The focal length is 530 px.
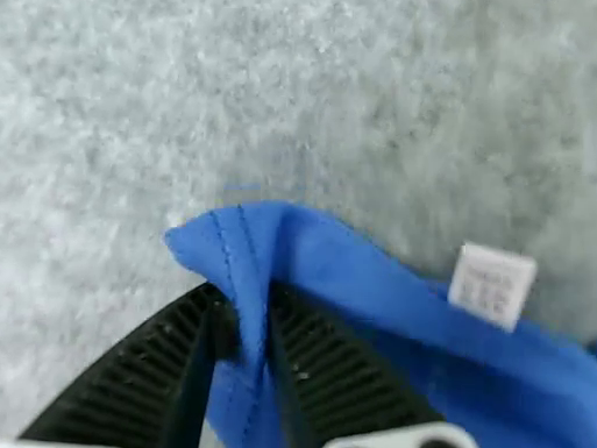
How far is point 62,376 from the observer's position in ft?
0.44

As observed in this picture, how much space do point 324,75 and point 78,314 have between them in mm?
83

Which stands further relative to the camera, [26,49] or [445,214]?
[445,214]

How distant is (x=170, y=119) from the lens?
118mm

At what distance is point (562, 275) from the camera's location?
0.15 meters

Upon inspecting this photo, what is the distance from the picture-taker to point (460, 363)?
13.5cm

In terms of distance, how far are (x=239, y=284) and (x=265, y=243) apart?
0.01 m

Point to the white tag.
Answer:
(491, 284)

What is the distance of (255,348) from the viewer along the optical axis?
11.9cm

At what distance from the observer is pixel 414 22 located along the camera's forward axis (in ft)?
0.39

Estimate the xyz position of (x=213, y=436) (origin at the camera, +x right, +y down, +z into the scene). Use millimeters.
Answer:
(-23, 58, 147)

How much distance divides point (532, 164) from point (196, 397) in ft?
0.32

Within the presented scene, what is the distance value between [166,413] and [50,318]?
0.190 feet

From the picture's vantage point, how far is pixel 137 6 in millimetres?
109

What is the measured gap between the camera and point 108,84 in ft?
0.37

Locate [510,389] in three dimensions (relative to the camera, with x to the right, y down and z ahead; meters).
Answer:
(0.052, 0.040, 0.136)
